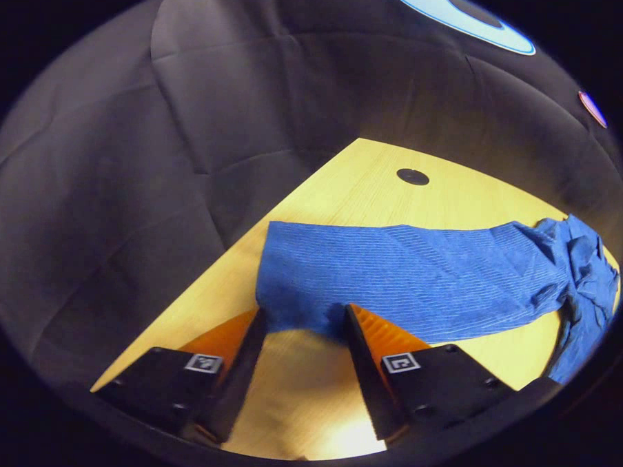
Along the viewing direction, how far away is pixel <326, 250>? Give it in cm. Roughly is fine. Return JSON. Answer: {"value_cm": 20}
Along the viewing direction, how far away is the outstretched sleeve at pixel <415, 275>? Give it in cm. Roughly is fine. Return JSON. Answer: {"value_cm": 18}
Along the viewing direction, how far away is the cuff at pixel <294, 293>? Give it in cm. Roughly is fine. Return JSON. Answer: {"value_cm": 17}
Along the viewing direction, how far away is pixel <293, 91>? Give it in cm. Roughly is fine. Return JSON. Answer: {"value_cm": 34}
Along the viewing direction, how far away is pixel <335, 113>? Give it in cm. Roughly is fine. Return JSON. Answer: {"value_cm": 36}
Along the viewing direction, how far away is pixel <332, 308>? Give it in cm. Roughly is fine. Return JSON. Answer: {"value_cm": 16}
